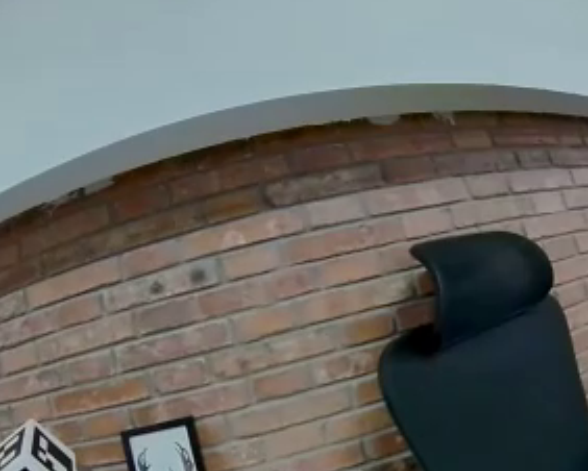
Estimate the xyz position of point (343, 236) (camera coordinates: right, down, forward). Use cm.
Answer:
(9.5, 0.1, 61.4)

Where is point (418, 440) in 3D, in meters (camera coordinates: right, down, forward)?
(0.168, 0.263, 0.337)

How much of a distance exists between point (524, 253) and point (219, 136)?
1.959 feet

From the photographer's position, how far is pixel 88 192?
612 mm

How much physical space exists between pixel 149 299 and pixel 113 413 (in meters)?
0.243

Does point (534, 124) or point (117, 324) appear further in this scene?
point (534, 124)

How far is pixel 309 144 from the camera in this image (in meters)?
0.660

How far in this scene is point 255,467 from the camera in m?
0.485

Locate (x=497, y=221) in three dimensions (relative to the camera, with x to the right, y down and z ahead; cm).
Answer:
(45.2, -4.9, 64.6)

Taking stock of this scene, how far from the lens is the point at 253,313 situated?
0.566 meters

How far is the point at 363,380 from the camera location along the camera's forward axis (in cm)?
54.2

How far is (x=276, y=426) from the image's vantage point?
1.675ft

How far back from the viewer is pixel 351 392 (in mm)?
534

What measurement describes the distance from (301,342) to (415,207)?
363 mm

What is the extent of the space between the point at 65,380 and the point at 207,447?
12.91 inches

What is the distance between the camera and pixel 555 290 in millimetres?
615

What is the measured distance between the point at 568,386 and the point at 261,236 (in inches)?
27.41

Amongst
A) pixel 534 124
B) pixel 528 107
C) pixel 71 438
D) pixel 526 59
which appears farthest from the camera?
pixel 534 124

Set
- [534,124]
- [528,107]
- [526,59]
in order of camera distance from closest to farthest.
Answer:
1. [526,59]
2. [528,107]
3. [534,124]

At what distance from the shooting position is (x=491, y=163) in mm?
683

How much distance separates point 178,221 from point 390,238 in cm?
41.9

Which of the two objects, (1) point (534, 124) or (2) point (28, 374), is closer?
(2) point (28, 374)
